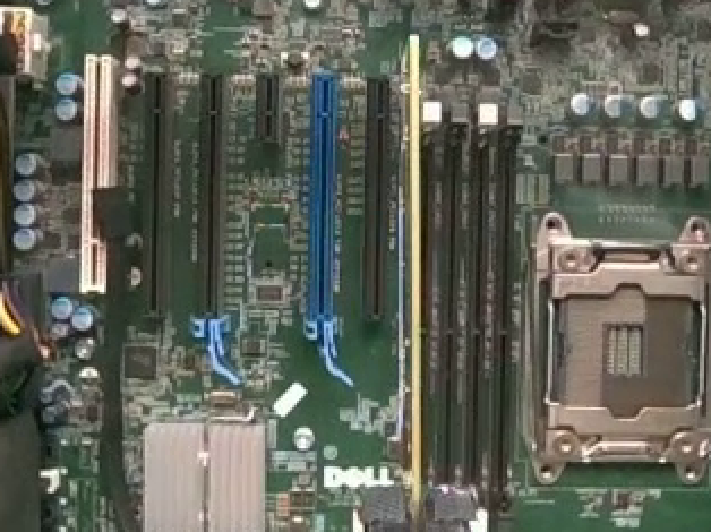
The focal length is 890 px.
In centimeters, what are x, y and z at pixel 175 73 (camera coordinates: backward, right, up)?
(-33.1, -6.7, 7.2)

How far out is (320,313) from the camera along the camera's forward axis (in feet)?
1.085

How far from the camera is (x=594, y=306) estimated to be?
1.108 feet

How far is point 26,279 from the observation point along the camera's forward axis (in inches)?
12.49

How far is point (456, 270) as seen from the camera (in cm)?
33.5

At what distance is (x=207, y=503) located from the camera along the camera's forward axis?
33.2 cm

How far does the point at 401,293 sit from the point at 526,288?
0.155 feet

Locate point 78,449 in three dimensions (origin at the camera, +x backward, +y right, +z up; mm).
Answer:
(-340, -104, -69)

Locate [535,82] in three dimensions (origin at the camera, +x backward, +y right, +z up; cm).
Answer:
(-33.3, 6.8, 6.9)

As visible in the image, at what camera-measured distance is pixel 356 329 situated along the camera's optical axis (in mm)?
339

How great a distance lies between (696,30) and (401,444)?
0.194 meters

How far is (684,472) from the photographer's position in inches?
13.53

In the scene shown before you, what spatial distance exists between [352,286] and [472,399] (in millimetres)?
62

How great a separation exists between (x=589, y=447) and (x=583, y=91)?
135mm

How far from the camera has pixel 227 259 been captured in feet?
1.103

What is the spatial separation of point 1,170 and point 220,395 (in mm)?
114

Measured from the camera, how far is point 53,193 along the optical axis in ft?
1.092

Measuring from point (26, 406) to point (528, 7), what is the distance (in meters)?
0.234
